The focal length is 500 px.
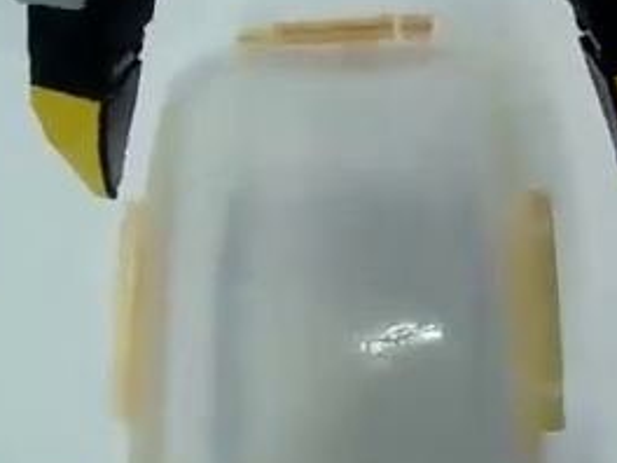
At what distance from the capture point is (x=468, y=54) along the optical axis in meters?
0.220

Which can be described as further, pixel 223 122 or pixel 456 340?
pixel 223 122

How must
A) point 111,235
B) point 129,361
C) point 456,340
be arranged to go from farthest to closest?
point 111,235
point 129,361
point 456,340

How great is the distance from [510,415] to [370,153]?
0.122 meters

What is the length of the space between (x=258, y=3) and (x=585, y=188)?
194 millimetres

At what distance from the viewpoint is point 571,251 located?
7.12 inches

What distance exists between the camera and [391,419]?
6.85 inches

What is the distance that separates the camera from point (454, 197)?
0.647ft

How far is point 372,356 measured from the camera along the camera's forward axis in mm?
183

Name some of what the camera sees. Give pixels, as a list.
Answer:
- clear plastic container (349, 340)

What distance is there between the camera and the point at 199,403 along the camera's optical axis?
19.1cm

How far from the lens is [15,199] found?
0.248 metres

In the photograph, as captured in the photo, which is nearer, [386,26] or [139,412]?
[139,412]

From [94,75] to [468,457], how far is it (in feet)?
0.558

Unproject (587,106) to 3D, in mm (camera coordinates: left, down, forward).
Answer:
(-127, -62, 200)

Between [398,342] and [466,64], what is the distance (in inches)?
5.24

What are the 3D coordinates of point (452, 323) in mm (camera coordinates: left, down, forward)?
(-54, 35, 181)

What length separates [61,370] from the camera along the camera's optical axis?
0.209 meters
